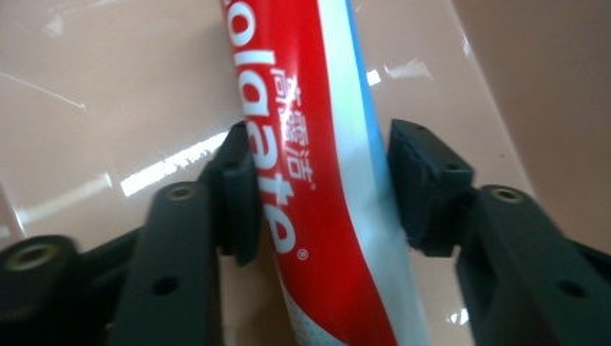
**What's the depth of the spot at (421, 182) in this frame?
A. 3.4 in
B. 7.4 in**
A.

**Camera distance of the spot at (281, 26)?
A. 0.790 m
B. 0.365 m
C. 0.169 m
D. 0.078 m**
D.

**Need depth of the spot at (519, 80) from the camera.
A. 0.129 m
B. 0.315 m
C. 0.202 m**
A.

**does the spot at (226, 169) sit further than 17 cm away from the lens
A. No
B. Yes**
A.

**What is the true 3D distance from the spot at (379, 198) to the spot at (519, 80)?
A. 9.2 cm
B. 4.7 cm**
A.

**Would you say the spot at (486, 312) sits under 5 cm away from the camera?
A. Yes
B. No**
B.

